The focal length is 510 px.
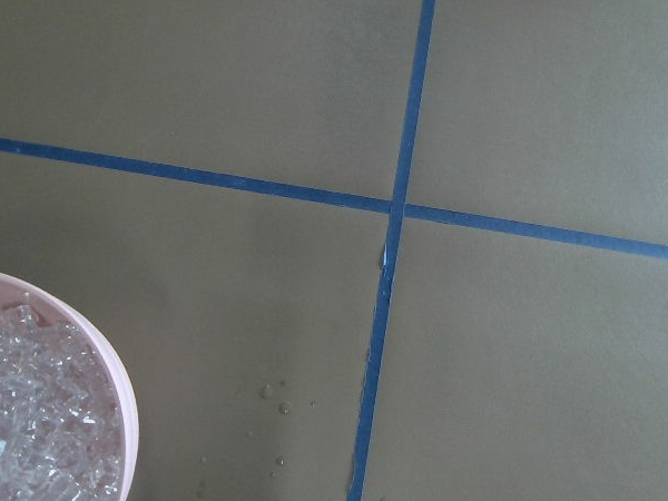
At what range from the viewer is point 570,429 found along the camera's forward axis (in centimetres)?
37.3

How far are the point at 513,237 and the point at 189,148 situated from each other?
0.838 feet

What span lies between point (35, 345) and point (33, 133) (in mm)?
166

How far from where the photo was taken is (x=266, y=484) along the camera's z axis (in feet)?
1.192

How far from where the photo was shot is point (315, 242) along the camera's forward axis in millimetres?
385

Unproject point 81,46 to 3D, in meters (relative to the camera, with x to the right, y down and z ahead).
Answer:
(-0.197, -0.160, 0.401)

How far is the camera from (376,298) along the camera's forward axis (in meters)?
0.381

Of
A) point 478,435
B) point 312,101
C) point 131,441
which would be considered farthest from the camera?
point 312,101

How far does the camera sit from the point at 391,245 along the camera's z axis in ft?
1.268

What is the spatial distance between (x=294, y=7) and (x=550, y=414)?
1.205 ft

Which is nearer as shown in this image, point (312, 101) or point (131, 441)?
point (131, 441)

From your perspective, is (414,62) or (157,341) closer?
(157,341)

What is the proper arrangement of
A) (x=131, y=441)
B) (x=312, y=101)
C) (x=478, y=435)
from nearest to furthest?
(x=131, y=441) → (x=478, y=435) → (x=312, y=101)

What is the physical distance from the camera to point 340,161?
394mm

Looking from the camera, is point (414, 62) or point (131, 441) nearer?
point (131, 441)

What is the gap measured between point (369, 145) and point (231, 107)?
11.1 centimetres

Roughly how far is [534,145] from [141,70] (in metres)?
0.311

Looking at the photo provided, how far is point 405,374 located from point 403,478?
0.235 ft

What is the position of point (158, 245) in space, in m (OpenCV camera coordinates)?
(-0.130, -0.004, 0.383)

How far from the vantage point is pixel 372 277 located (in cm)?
38.3

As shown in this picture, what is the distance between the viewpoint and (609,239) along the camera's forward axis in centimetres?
39.1

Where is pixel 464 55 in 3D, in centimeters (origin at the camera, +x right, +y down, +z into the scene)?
(10.4, -15.5, 40.7)

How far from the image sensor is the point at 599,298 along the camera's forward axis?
385mm
